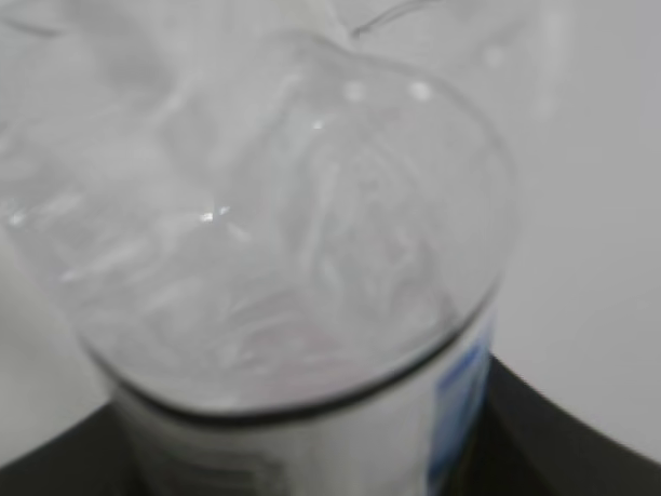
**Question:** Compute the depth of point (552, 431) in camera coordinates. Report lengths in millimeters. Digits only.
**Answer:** 73

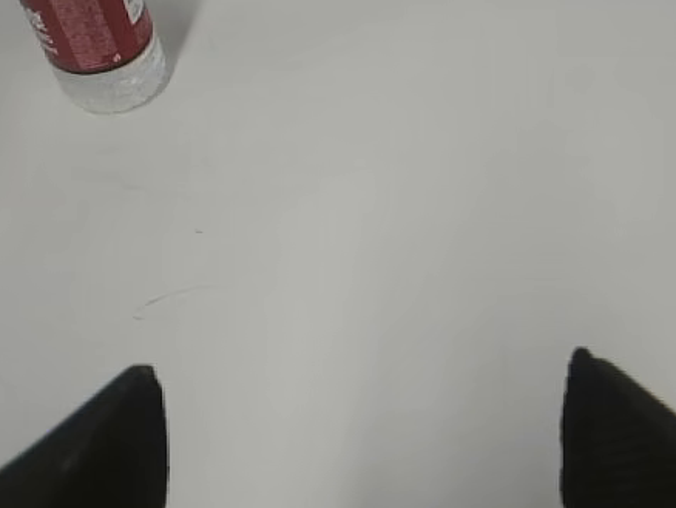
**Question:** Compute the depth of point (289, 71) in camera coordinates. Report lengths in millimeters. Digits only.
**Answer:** 467

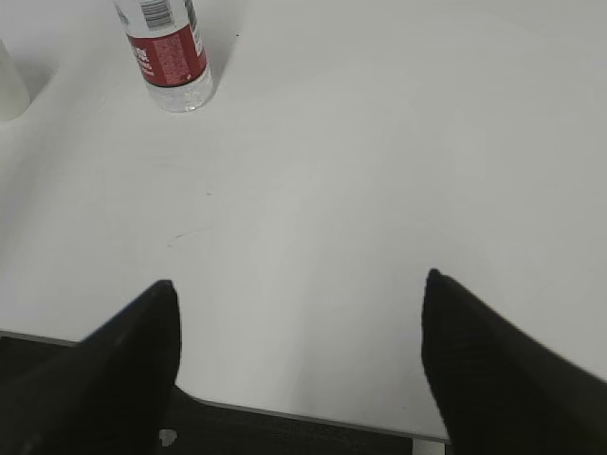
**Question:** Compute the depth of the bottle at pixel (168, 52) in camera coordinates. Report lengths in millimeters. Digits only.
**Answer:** 395

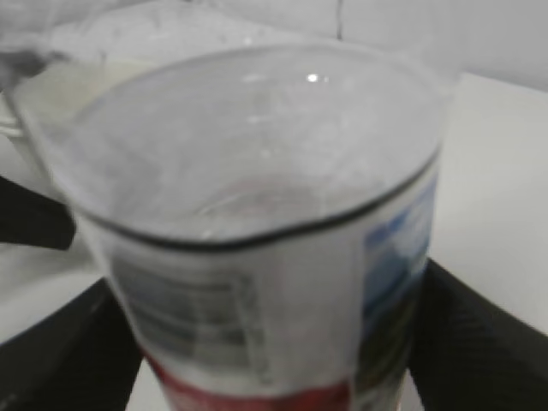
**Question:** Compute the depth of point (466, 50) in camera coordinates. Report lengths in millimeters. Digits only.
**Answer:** 425

